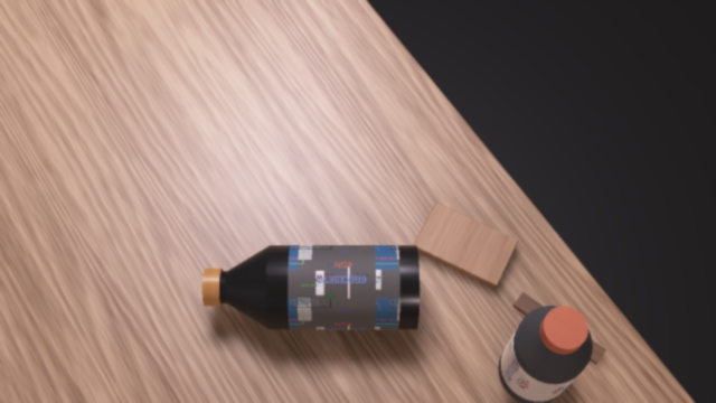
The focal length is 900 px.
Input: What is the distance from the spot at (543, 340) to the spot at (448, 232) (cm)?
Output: 16.4
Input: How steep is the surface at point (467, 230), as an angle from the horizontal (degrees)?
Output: 0
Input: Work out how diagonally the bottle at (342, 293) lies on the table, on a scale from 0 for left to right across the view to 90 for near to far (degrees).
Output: 0
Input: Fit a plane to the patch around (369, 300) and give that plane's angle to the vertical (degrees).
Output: 53
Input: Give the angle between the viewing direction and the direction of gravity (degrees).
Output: 25
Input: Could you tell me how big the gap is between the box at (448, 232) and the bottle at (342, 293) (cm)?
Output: 1.6
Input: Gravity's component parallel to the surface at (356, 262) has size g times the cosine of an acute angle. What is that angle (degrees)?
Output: 74
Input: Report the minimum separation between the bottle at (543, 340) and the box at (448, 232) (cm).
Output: 4.5
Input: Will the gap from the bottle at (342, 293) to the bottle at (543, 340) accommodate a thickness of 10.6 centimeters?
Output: no
